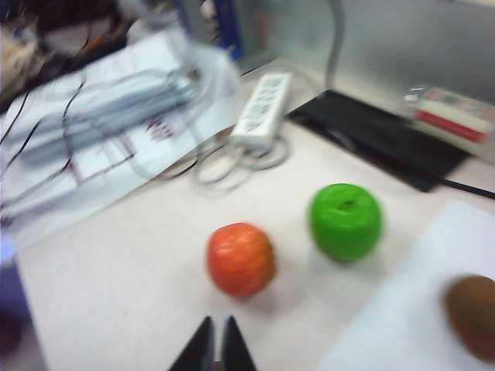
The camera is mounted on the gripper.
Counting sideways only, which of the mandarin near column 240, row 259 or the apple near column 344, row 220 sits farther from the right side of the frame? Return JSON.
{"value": "the mandarin"}
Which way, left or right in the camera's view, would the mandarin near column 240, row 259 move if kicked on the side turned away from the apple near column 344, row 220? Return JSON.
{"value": "right"}
